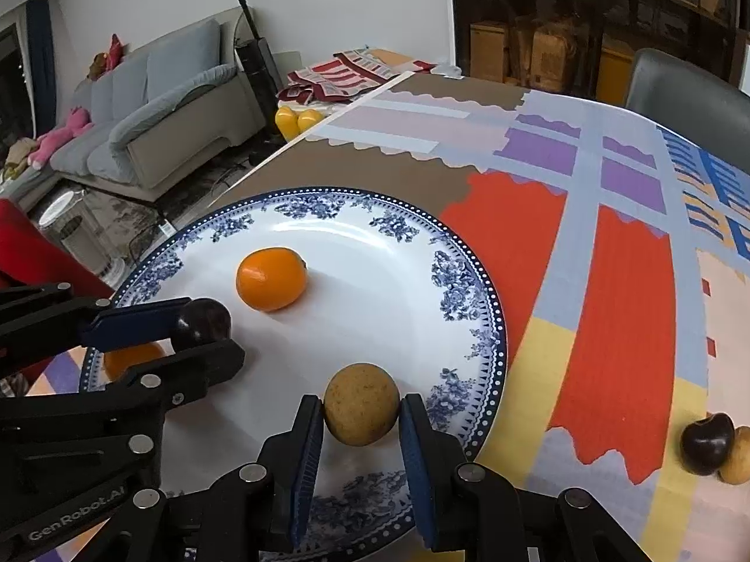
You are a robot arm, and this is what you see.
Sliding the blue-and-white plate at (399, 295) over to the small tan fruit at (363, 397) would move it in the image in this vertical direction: down.
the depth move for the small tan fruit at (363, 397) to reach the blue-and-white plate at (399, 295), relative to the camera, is farther
